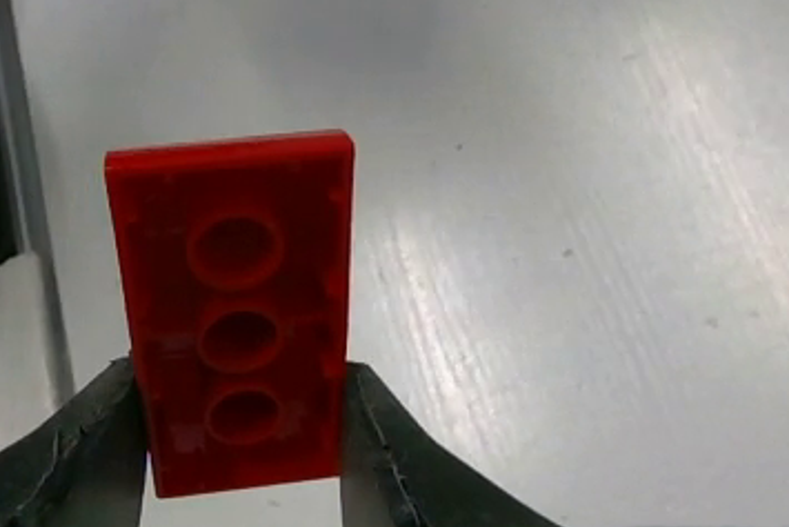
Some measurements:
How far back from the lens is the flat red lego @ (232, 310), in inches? Approx. 4.8 in
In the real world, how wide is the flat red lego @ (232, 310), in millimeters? Approx. 31 mm
